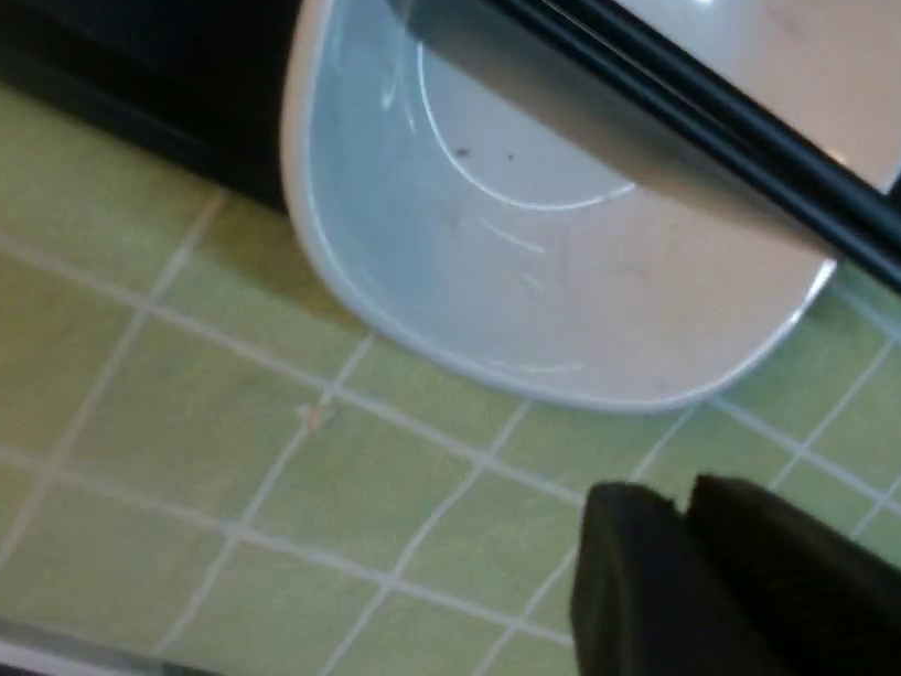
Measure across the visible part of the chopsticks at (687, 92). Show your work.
Actual size ≈ 1.2 cm
Edges: (665, 123), (705, 67)
Apparent size = sqrt((705 - 665)^2 + (123 - 67)^2) = 69 px
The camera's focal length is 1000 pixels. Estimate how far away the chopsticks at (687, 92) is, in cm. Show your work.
Depth = focal length * actual size / apparent size = 1000 * 1.2 / 69 = 17.4 cm
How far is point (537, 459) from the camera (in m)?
0.244
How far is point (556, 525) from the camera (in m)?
0.254
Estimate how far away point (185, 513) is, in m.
0.217
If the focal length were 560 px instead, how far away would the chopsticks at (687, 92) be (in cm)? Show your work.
Depth = focal length * actual size / apparent size = 560 * 1.2 / 69 = 9.7 cm
